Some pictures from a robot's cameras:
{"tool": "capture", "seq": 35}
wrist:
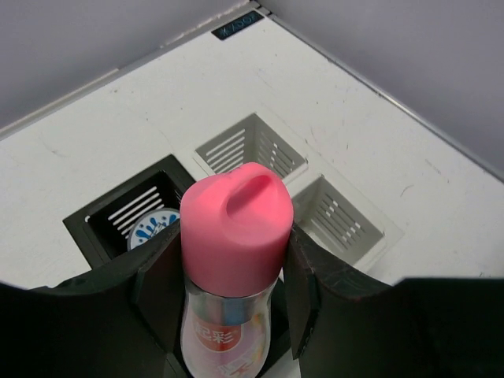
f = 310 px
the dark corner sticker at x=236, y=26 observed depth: 0.573 metres
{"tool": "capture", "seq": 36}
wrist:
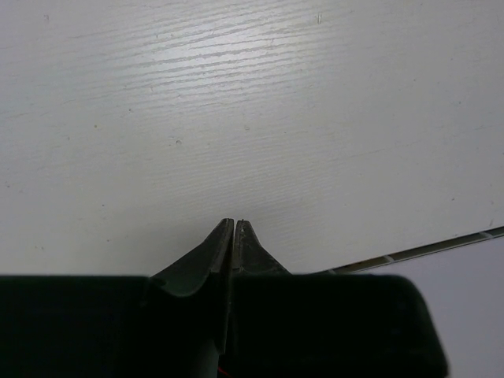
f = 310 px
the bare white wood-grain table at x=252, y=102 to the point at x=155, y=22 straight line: 0.091 metres
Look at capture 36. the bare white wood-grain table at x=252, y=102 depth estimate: 0.240 metres
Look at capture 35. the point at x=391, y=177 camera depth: 0.437 metres
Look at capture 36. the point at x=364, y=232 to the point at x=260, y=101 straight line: 0.143 metres
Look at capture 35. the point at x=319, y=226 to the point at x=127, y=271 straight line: 0.289 metres
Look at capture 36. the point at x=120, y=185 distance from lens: 0.241 metres
